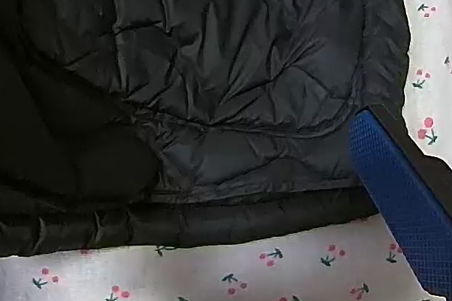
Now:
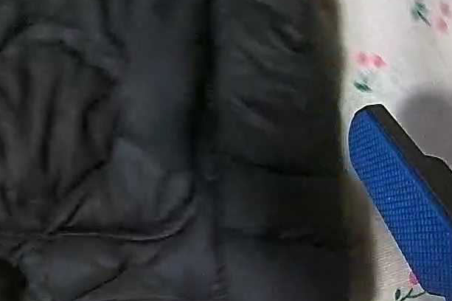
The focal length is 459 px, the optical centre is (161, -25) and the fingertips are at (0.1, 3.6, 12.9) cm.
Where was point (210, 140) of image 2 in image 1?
[358, 84]
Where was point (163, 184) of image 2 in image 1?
[323, 102]
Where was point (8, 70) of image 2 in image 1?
out of view
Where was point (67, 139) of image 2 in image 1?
[252, 56]
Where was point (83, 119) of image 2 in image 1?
[270, 47]
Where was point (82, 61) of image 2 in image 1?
[269, 10]
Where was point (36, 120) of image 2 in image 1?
[234, 34]
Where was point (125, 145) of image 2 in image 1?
[297, 73]
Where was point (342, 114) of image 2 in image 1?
[407, 97]
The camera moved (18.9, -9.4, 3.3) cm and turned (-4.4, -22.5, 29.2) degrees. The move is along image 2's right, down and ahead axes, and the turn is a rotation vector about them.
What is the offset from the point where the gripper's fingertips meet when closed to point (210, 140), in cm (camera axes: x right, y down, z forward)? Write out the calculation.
Same point in image 1: (358, 84)
Lens distortion: too large to triangulate
Estimated depth ≈ 14.6 cm
Right of the camera ≈ 1.6 cm
Down from the camera ≈ 5.5 cm
From the fingertips = (right, down, depth) - fingertips = (1.6, 5.5, 14.6) - (0.1, 3.6, 12.9) = (1.5, 1.9, 1.7) cm
Between the fingers? no
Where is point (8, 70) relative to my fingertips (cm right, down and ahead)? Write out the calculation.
Same point in image 1: out of view, so can't triangulate
Estimated depth ≈ 19.2 cm
Right of the camera ≈ -6.8 cm
Down from the camera ≈ 4.2 cm
From the fingertips = (right, down, depth) - fingertips = (-6.8, 4.2, 19.2) - (0.1, 3.6, 12.9) = (-6.9, 0.6, 6.3) cm
Between the fingers? no
